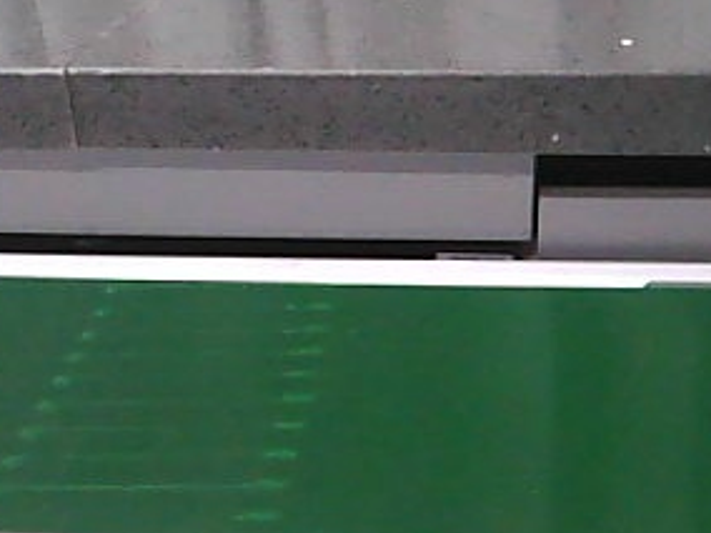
**Straight-line distance, the spot at pixel (146, 356) to the spot at pixel (411, 108), in mm?**
roughly 235 millimetres

**is the spot at pixel (91, 381) behind the spot at pixel (411, 108) depth-wise**
No

**checking depth order, the spot at pixel (146, 484) or the spot at pixel (78, 56) nearer the camera?**
The spot at pixel (146, 484).

**I'd like to know the distance between the spot at pixel (16, 299) and the spot at pixel (91, 381). Measure in mm.**
Approximately 69 millimetres.

**Measure the spot at pixel (146, 484) to the spot at pixel (354, 116), straight line. Measure in mm.**
Approximately 295 millimetres.

**Can you tell how far the spot at pixel (146, 356) is from the camera, in mm?**
It's about 385 millimetres away.

**Looking at this photo, what's the depth of the spot at pixel (16, 299), in mm?**
Looks like 425 millimetres.

**Depth to the spot at pixel (354, 116), please. Measure in mm.**
The depth is 582 millimetres.

